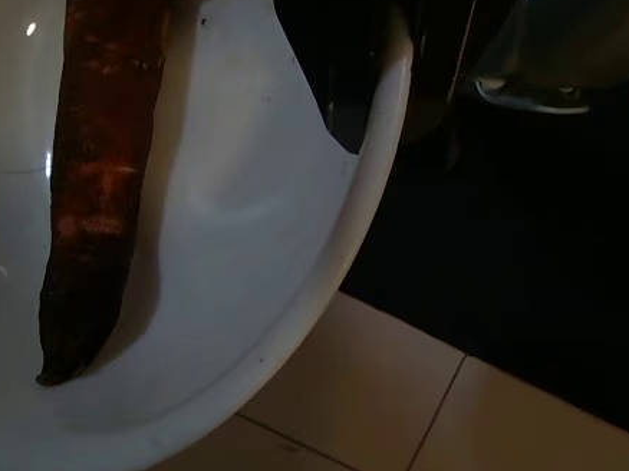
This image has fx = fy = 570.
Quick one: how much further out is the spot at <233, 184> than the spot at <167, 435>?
32 millimeters.
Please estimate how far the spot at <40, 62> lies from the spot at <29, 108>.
Around 14 millimeters.
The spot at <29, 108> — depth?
Somewhere near 164 millimeters.
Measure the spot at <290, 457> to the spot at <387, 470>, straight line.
They're about 118 millimeters apart.
